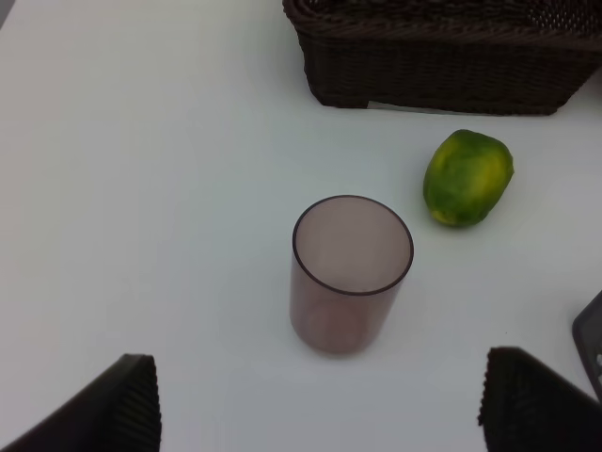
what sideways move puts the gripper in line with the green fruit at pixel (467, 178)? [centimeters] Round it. Roughly 12 cm to the right for the green fruit at pixel (467, 178).
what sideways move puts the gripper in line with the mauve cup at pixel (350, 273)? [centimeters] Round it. Roughly 3 cm to the right for the mauve cup at pixel (350, 273).
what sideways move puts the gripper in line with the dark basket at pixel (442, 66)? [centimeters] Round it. Roughly 11 cm to the right for the dark basket at pixel (442, 66).
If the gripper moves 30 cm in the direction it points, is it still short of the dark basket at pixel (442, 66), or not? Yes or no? Yes.
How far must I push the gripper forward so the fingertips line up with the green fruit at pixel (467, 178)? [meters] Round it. Around 0.31 m to go.
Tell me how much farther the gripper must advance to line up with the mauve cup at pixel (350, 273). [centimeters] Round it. About 24 cm.
